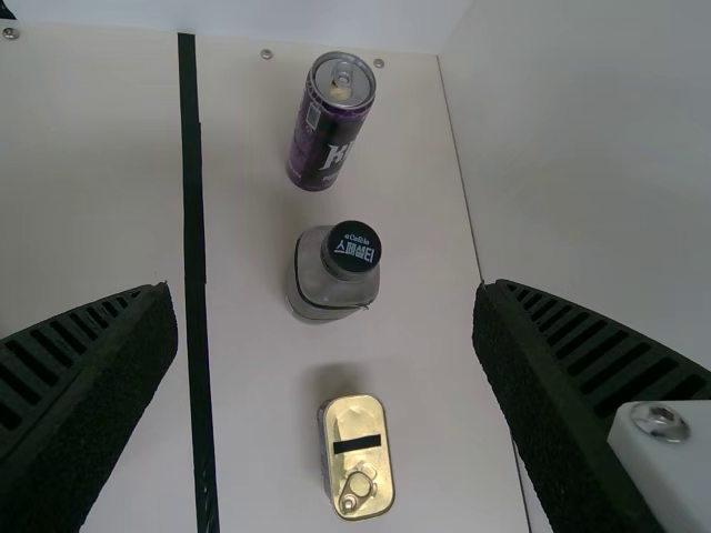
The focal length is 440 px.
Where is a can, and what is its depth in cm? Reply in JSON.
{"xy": [339, 93], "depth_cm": 34.6}
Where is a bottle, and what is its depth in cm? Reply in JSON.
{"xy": [334, 271], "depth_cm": 29.9}
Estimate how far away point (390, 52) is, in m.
0.562
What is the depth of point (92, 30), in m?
0.464
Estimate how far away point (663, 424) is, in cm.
6.0
